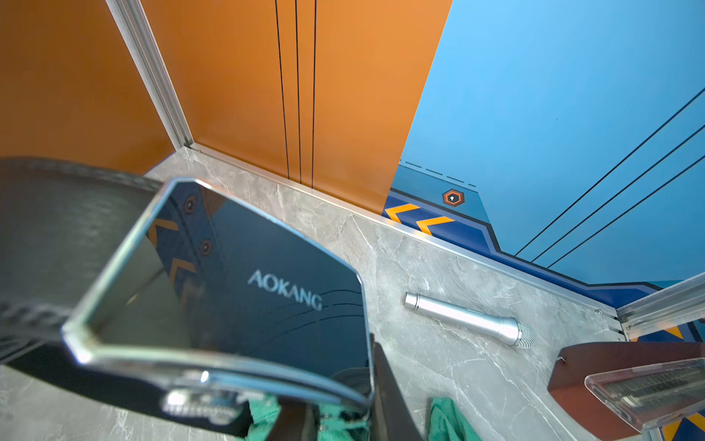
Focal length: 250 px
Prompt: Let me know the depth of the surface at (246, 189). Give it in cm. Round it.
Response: About 63 centimetres.

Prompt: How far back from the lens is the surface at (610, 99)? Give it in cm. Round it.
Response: About 34 centimetres.

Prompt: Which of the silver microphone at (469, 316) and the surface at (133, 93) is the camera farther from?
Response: The surface at (133, 93).

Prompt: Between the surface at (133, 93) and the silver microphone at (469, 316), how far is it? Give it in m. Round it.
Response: About 0.86 metres.

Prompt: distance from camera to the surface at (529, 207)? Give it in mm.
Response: About 491 millimetres.

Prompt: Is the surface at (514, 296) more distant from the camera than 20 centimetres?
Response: Yes.

